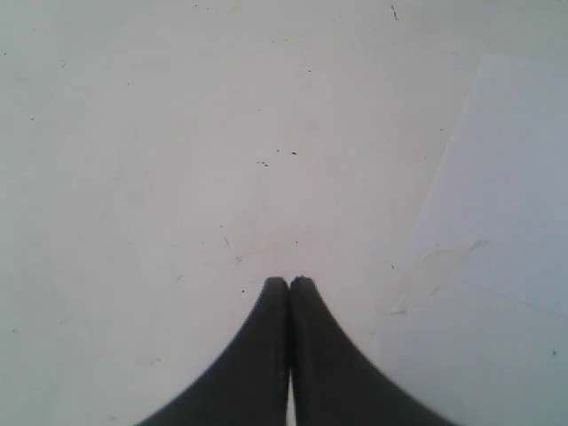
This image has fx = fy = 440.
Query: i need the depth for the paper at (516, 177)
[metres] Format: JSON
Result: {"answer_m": 0.284}
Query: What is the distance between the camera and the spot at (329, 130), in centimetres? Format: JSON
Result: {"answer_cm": 33.0}
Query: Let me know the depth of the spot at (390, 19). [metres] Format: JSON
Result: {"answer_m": 0.425}
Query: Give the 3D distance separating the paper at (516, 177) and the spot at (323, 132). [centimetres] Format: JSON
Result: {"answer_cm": 13.3}
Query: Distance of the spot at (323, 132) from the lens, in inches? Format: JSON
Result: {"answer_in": 12.9}
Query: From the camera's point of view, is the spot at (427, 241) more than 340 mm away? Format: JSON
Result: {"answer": false}
